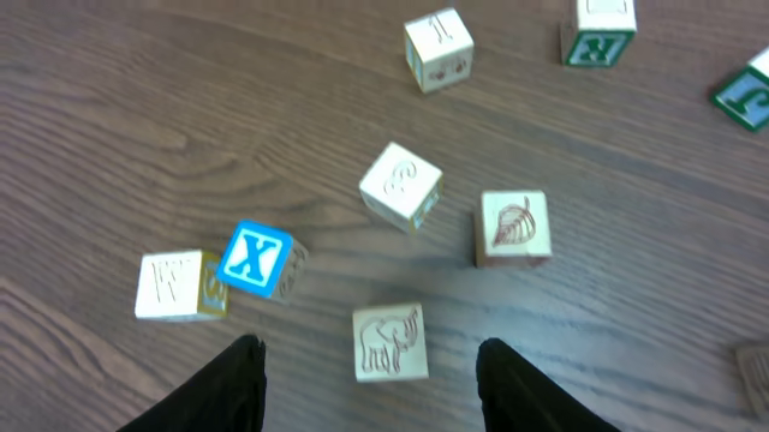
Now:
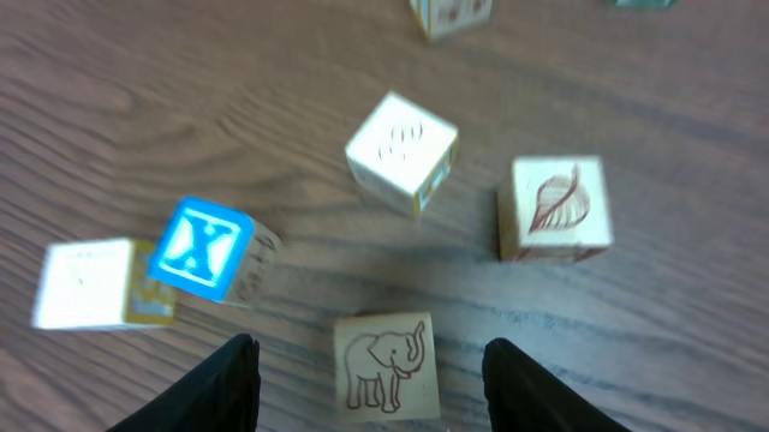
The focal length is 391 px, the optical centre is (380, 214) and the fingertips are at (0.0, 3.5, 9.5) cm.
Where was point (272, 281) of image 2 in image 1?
[301, 282]
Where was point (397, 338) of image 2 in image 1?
[397, 322]
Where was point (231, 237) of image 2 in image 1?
[276, 249]
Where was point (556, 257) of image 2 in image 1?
[516, 264]
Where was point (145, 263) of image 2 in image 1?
[211, 269]
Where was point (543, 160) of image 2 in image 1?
[503, 192]
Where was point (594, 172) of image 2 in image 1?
[540, 201]
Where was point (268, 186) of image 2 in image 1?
[297, 209]
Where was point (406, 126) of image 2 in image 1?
[404, 168]
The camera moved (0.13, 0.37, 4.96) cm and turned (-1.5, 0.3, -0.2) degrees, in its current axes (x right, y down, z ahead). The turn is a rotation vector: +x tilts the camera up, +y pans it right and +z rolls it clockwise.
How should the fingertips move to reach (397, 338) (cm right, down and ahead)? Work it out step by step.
Same point in image 1: (397, 322)
Lens distortion: small
With the camera's turn undone = (397, 322) rotated by (1.5, -0.3, 0.2) degrees = (394, 311)
Parallax in y = 311 − 338 = -27 px
Pixels from centre = 311 − 214 = 97 px
Depth = (focal length × move down − pixels from centre × move ahead) ÷ parallax = (391 × 0.37 − 97 × 4.96) ÷ (-27) = (144.67 − 481.12) ÷ (-27) = -336.45 ÷ (-27) = 12.5 cm
Right of the camera = (x − centre x) × depth ÷ focal length = (397 − 380) × 12.5 ÷ 391 = 0.5 cm
Down from the camera = (y − centre y) × depth ÷ focal length = (338 − 214) × 12.5 ÷ 391 = 4.0 cm
From the fingertips = (right, down, depth) − fingertips = (0.5, 4.0, 12.5) − (0.0, 3.5, 9.5) = (0.5, 0.5, 3.0) cm
If I closed now, would that point be between the fingertips? no
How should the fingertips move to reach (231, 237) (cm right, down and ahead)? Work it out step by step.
Same point in image 1: (276, 249)
Lens distortion: small
With the camera's turn undone = (276, 249) rotated by (1.5, -0.3, 0.2) degrees = (274, 238)
Parallax in x = 274 − 231 = 43 px
Pixels from centre = 274 − 380 = -106 px
Depth = (focal length × move right − pixels from centre × move ahead) ÷ parallax = (391 × 0.13 − (-106) × 4.96) ÷ 43 = (50.83 − (-525.76)) ÷ 43 = 576.59 ÷ 43 = 13.4 cm
Right of the camera = (x − centre x) × depth ÷ focal length = (231 − 380) × 13.4 ÷ 391 = -5.1 cm
Down from the camera = (y − centre y) × depth ÷ focal length = (237 − 214) × 13.4 ÷ 391 = 0.8 cm
From the fingertips = (right, down, depth) − fingertips = (-5.1, 0.8, 13.4) − (0.0, 3.5, 9.5) = (-5.1, -2.7, 3.9) cm
If I closed now, would that point be between the fingertips? no
